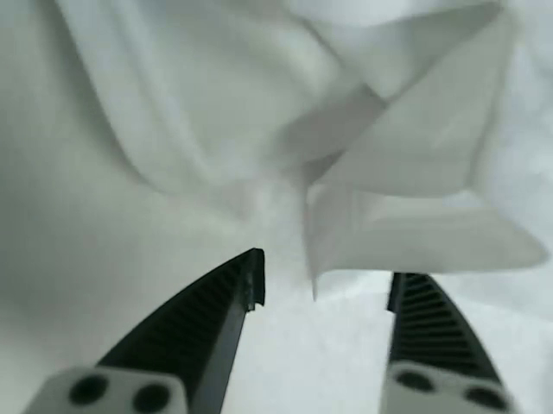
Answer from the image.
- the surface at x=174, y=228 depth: 0.147 metres.
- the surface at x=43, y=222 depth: 0.147 metres.
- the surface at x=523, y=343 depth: 0.162 metres.
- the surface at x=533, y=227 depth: 0.142 metres.
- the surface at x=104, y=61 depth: 0.129 metres.
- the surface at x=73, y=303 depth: 0.157 metres.
